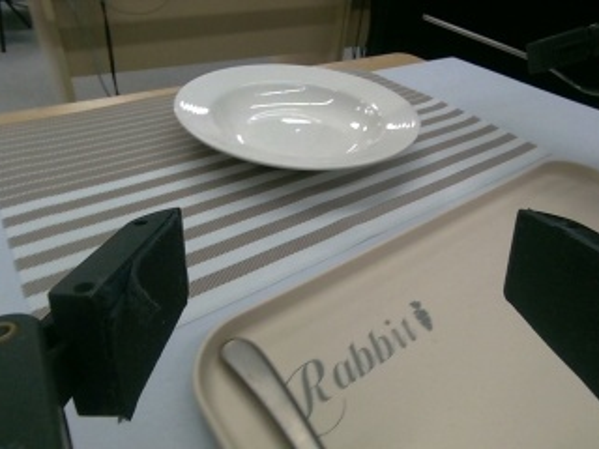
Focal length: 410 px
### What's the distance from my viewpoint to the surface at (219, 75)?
~40.1 centimeters

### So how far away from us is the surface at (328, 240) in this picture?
~27.4 centimeters

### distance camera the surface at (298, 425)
~16.7 centimeters

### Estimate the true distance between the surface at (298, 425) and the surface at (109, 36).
~148.6 centimeters

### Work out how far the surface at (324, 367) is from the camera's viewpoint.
~19.5 centimeters

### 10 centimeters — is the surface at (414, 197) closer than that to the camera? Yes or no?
no

